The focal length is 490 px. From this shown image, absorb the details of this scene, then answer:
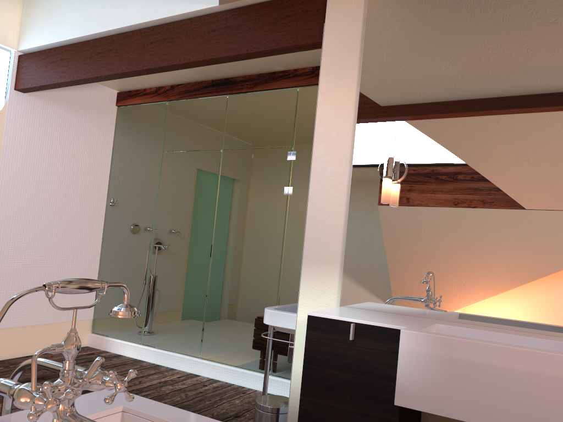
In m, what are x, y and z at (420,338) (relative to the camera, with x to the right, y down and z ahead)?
(0.49, 0.38, 1.71)

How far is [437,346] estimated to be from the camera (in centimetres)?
168

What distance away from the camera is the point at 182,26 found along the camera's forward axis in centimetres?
310

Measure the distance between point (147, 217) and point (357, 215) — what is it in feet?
8.77

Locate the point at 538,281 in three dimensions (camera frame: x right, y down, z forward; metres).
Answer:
(1.02, 0.20, 1.93)

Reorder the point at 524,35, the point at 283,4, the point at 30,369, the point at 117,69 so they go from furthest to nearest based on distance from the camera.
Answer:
the point at 30,369, the point at 117,69, the point at 283,4, the point at 524,35

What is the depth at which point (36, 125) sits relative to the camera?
412 cm

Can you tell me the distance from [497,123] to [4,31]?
3784 millimetres

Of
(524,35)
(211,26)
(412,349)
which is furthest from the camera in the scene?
(211,26)

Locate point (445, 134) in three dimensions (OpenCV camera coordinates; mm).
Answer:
(728, -426, 2168)

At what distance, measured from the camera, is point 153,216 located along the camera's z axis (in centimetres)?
445

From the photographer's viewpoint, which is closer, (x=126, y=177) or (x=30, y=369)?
(x=30, y=369)

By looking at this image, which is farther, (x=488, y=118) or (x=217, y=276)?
(x=217, y=276)

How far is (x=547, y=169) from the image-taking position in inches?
76.7

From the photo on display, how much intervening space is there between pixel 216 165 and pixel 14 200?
167 centimetres

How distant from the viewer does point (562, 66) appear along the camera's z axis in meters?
1.97

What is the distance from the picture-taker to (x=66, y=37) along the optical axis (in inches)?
144

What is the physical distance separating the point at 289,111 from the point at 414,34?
1635 millimetres

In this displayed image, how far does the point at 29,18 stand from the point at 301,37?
258 cm

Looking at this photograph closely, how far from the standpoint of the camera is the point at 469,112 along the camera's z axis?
2.13 meters

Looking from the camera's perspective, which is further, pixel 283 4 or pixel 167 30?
pixel 167 30

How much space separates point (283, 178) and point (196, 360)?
5.52 feet

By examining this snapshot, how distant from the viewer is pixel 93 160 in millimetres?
4632
